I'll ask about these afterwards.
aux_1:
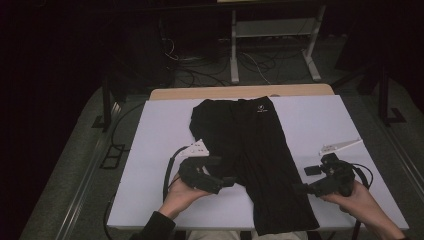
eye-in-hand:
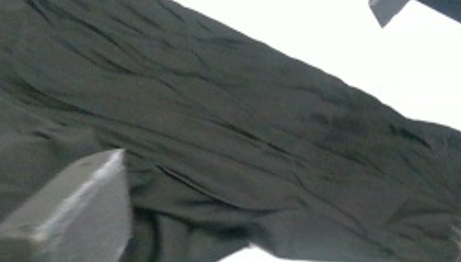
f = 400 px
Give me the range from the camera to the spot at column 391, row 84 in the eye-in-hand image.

348 mm

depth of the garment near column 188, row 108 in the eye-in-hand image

263 mm

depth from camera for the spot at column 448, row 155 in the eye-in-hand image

300 mm

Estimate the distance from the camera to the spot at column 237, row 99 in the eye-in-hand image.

284 mm

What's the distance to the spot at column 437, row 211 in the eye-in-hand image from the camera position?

257 mm

